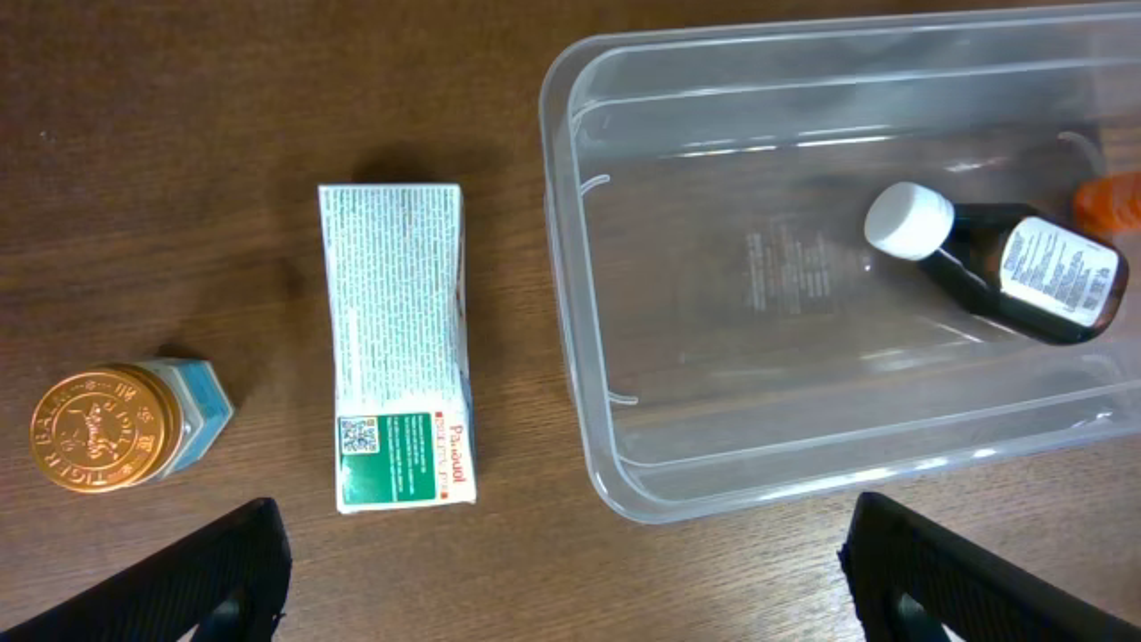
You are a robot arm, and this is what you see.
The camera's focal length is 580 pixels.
> With left and right reversed by mistake, which of the white cap @ (910, 222) or the gold lid @ (109, 412) would be picked as 'the one on the right'?
The gold lid.
> Is the white cap @ (910, 222)'s pixel x-coordinate less than half the image width?
No.
> A scan reads the image's pixels row by row starting from the bottom. Which does it reach first, the white cap @ (910, 222) or the gold lid @ (109, 412)?
The gold lid.
> Is a left pan the correct fix for the gold lid @ (109, 412) being off-centre?
Yes.
